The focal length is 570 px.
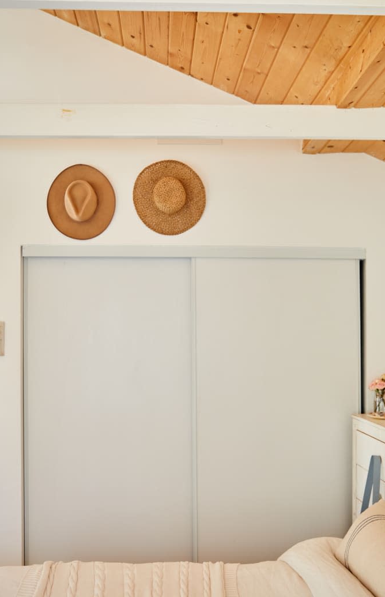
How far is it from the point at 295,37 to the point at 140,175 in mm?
1239

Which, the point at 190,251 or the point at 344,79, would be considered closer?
the point at 344,79

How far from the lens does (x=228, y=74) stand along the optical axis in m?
3.04

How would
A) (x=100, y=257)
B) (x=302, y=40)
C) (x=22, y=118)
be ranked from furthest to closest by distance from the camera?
(x=100, y=257), (x=22, y=118), (x=302, y=40)

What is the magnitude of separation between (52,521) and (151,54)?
8.92 ft

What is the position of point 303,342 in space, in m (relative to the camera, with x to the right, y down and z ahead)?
(0.65, 0.26, 3.31)

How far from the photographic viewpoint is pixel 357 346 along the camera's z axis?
3.33 m

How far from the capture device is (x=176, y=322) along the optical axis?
3.32 metres

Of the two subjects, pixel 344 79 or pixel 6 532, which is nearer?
pixel 344 79

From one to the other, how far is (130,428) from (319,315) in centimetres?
128

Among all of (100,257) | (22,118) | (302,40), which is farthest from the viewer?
(100,257)

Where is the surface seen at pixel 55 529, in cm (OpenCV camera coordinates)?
(-78, 131, 321)

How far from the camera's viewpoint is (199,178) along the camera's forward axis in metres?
3.32

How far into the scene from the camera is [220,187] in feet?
10.9

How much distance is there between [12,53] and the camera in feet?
10.9

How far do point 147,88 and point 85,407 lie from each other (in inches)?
74.3

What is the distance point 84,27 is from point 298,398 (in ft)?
8.16

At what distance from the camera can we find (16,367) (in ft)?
10.6

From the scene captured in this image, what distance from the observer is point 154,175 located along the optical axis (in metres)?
3.30

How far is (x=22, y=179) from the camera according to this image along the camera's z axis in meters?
3.29

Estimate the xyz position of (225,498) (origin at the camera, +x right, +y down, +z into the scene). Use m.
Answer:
(0.19, 1.14, 3.22)

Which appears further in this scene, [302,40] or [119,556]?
[119,556]

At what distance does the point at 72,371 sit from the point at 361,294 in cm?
177
